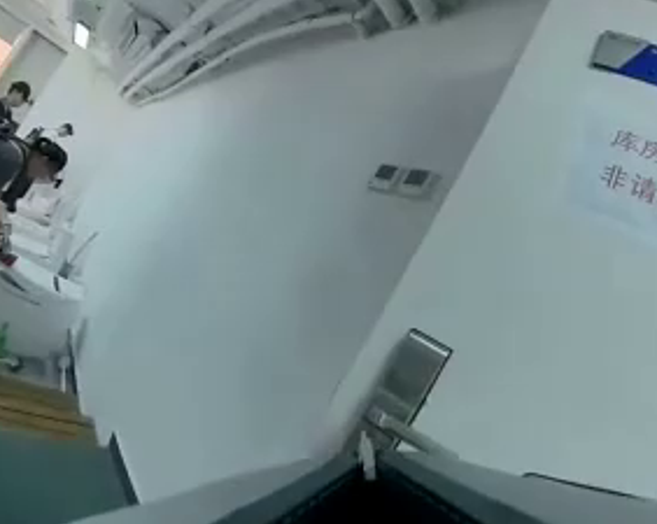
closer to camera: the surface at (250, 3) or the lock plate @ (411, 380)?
the lock plate @ (411, 380)

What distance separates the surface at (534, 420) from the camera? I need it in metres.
0.386 metres

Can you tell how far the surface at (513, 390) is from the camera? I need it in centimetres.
41.3 centimetres

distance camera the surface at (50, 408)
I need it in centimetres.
149.6 centimetres

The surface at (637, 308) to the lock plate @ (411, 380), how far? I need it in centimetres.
33.1 centimetres

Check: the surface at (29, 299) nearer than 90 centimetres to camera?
no

